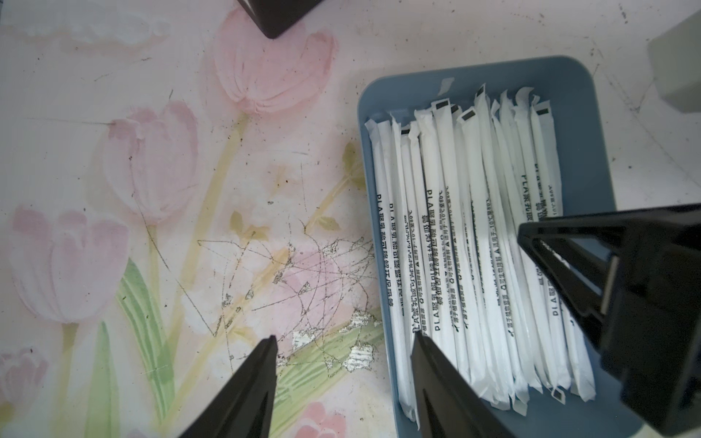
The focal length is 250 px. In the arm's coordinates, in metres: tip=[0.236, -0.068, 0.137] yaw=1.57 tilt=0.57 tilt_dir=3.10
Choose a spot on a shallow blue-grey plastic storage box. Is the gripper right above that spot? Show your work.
Shallow blue-grey plastic storage box: pixel (560, 79)
Spot straight below the gripper: (343, 290)
Offset right in the picture ≈ 0.178 m
Offset up in the picture ≈ 0.162 m
Picture right, in the arm's axes = (cos(yaw), sin(yaw)) = (cos(1.57), sin(1.57)) = (0.001, 1.000)
Picture up, in the arm's axes = (-sin(yaw), cos(yaw)) = (-1.000, 0.001)
Move = offset right × picture right + offset up × picture up = 0.178 × (0.001, 1.000) + 0.162 × (-1.000, 0.001) = (-0.162, 0.178) m
Target = tip + move = (0.236, -0.068) + (-0.162, 0.178) = (0.074, 0.110) m
Distance to move = √((-0.162)² + 0.178²) = 0.241 m
Lined up (within 0.02 m)? 0.241 ≥ 0.02, so no
